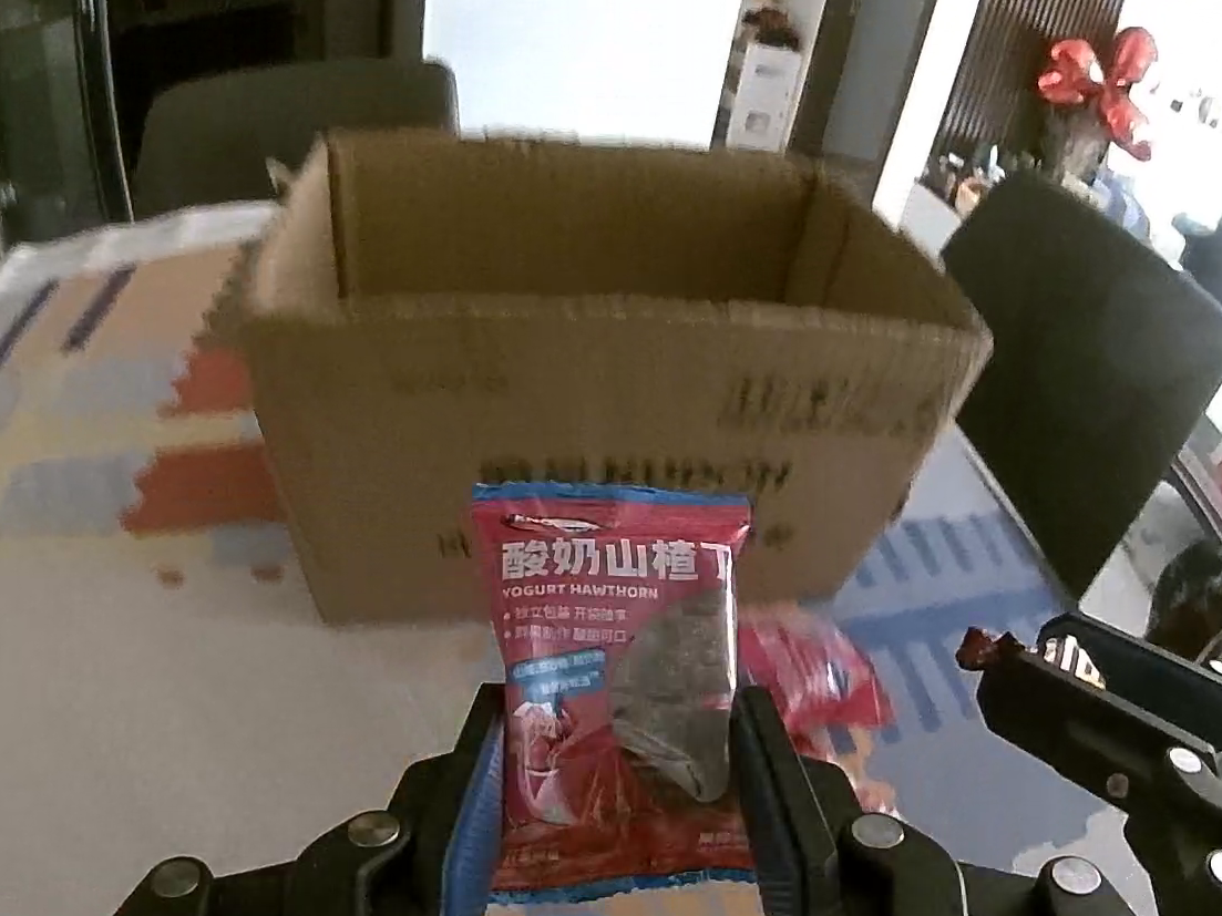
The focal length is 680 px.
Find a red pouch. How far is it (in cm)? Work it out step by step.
Position in the image: (609, 585)
Edges: (507, 690), (733, 688)
Span in pixels = sqrt((733 - 507)^2 + (690 - 688)^2) = 226 px
True span: about 3.9 cm
Depth = focal length * true span / span in pixels = 680 * 3.9 / 226 = 11.7 cm
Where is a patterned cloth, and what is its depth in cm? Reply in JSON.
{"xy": [50, 660], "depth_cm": 21.9}
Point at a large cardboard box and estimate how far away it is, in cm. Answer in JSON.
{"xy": [455, 310], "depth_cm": 15.9}
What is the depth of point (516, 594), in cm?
11.8
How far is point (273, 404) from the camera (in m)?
0.169
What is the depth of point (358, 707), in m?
0.241
